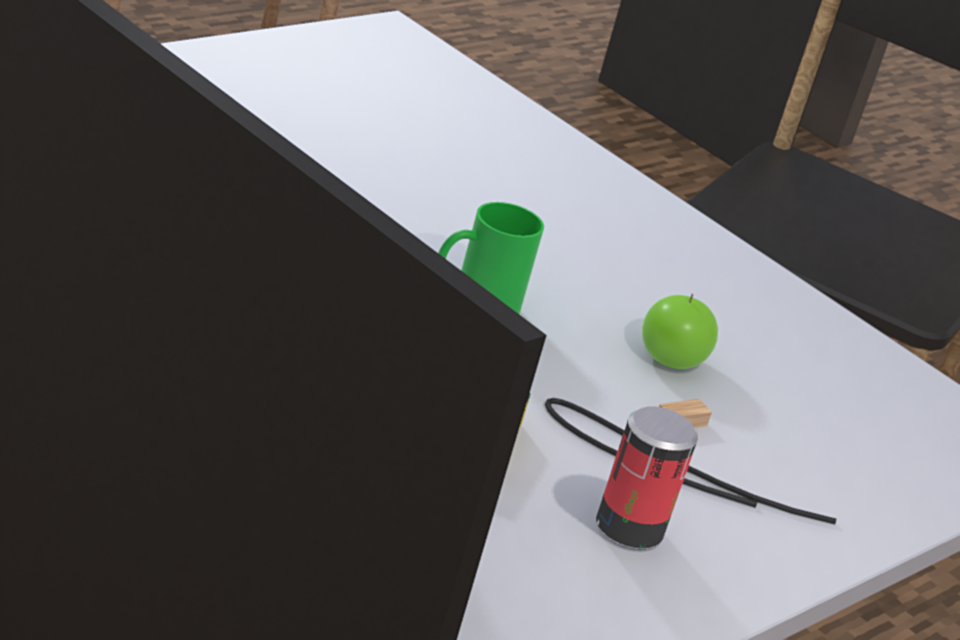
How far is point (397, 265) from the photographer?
1.38 m

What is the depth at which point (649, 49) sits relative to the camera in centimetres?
441.0

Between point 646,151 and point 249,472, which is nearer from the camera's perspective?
point 249,472

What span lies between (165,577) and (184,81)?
0.42 metres

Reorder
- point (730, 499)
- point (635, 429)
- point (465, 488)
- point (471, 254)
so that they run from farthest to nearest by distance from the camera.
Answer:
1. point (471, 254)
2. point (730, 499)
3. point (635, 429)
4. point (465, 488)

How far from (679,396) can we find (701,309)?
0.317ft

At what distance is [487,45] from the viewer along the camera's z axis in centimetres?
456.6

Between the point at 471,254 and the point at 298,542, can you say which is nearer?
the point at 298,542

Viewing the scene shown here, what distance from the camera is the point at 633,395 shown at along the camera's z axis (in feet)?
7.00

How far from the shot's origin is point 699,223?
2516mm

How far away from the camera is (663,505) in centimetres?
187.5

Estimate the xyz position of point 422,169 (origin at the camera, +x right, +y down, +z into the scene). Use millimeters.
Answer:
(-69, -181, 2465)

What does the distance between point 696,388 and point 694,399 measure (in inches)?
2.27

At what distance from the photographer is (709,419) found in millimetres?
2112

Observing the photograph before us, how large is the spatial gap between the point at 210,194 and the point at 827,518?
78.7cm

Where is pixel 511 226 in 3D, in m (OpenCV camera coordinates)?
(0.034, -0.101, 2.204)

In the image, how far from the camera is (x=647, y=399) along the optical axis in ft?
7.00
